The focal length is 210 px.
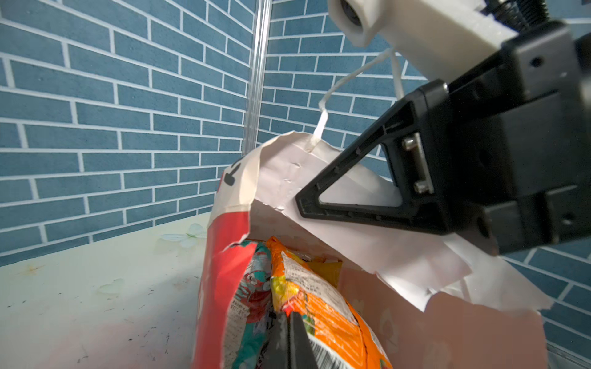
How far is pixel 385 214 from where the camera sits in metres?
0.112

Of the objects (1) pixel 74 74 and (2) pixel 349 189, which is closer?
(2) pixel 349 189

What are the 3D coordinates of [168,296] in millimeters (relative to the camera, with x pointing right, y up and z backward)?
(-195, -145, -339)

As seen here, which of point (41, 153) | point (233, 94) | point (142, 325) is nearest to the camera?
point (142, 325)

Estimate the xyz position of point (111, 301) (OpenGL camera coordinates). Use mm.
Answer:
(-265, -139, -312)

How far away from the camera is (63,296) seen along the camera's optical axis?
0.997 feet

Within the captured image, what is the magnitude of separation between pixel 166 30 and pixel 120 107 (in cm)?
18.2

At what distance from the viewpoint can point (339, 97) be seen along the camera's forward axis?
53.6 cm

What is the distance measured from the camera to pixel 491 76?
0.070m

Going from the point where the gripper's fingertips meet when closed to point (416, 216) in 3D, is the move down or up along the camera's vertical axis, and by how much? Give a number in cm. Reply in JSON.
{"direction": "up", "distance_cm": 4.4}

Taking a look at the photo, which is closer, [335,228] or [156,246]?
[335,228]

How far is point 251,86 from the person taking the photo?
660 millimetres

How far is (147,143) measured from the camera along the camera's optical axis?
18.49 inches

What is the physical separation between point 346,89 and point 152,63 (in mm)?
441

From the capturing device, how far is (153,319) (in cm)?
30.0

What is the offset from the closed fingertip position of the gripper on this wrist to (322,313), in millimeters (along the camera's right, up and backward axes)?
(17, 3, -1)

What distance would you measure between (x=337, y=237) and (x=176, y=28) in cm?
56.4

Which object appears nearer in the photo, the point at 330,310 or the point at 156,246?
the point at 330,310

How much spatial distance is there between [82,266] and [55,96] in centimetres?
26.9

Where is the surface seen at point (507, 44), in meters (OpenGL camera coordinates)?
(0.068, 0.046, -0.065)

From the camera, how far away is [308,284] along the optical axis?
0.107 m

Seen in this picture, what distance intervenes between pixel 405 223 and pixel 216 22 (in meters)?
0.642

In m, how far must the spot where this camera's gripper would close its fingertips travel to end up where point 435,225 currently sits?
0.083

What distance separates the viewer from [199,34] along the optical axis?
0.492 m

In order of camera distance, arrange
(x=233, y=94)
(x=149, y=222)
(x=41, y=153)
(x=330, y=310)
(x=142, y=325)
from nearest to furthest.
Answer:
(x=330, y=310), (x=142, y=325), (x=41, y=153), (x=149, y=222), (x=233, y=94)

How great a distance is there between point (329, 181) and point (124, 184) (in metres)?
0.505

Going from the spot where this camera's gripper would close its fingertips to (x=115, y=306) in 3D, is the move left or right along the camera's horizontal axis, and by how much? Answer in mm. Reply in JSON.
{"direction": "left", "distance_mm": 255}
